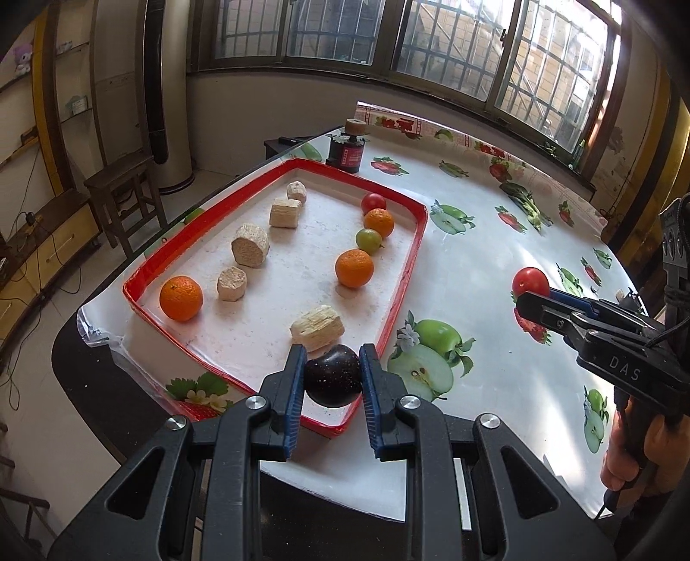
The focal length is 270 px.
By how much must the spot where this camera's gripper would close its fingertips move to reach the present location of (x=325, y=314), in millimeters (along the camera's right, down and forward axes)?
(-5, -12, 63)

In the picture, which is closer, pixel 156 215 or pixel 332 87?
pixel 332 87

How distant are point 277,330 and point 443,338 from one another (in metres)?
0.150

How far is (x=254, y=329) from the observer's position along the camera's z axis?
8.01 inches

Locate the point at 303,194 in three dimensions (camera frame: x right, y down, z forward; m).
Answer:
(-0.034, -0.108, 0.312)

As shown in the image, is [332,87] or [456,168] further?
[332,87]

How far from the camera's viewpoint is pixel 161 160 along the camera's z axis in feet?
4.736

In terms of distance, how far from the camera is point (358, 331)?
0.720ft

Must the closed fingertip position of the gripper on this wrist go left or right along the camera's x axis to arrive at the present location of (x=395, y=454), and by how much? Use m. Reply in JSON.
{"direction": "right", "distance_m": 0.019}

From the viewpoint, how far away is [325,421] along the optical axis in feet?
0.542

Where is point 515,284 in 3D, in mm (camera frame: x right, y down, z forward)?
(134, 1, 161)

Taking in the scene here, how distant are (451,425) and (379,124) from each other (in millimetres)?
643

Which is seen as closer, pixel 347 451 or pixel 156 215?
pixel 347 451

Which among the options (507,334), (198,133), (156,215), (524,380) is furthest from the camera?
(198,133)

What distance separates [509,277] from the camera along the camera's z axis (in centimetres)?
30.9

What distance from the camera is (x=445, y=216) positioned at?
380 millimetres

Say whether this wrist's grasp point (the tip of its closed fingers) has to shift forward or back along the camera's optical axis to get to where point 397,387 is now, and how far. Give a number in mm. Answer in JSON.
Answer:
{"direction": "back", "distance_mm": 44}

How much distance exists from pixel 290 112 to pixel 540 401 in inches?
68.55

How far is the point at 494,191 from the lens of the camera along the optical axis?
523mm

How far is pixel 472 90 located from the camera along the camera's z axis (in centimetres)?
107.7

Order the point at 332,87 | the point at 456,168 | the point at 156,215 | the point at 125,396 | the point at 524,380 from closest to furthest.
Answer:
the point at 125,396 < the point at 524,380 < the point at 456,168 < the point at 332,87 < the point at 156,215

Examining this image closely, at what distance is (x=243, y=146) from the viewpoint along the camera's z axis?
65.00 inches

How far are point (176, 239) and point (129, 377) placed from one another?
13.5 cm

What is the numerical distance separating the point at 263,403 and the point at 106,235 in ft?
5.674

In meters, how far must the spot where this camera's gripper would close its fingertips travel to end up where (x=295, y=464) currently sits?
0.085

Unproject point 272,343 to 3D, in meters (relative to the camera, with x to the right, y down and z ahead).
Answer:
(-0.046, 0.046, 0.199)

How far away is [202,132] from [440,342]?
7.088ft
